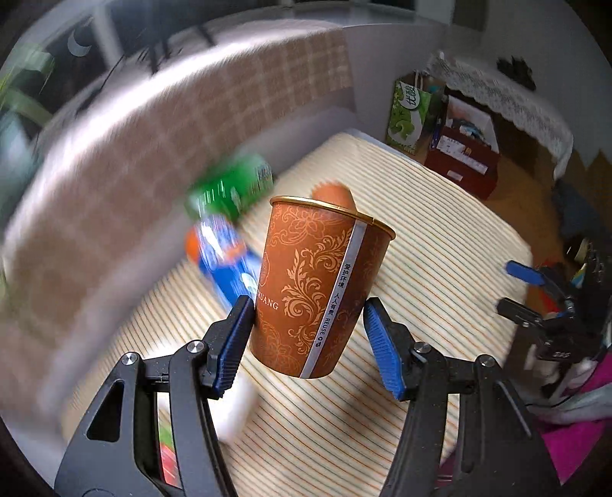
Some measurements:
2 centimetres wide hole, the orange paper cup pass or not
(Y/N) N
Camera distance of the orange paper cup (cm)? around 9.4 centimetres
